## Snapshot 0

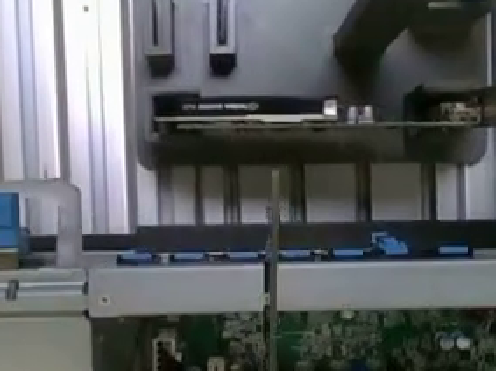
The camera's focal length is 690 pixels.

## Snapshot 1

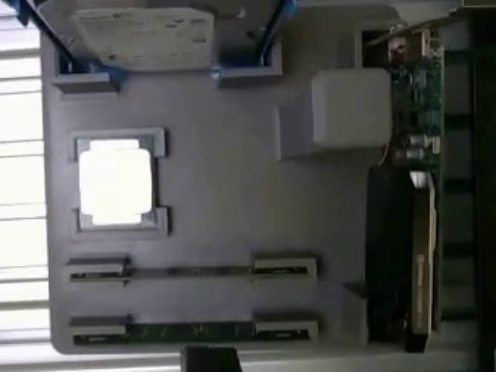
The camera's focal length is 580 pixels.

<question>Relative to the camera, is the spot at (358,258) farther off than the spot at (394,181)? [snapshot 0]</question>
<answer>no</answer>
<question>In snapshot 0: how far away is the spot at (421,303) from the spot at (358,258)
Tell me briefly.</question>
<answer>About 1.3 in apart.</answer>
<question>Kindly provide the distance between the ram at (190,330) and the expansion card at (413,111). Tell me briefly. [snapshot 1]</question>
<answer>About 6.9 in, straight-line.</answer>
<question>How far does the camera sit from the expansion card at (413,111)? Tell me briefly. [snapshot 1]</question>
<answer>Maybe 11.8 in.</answer>
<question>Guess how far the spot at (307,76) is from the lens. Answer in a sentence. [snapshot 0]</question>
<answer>It's 16.4 in away.</answer>
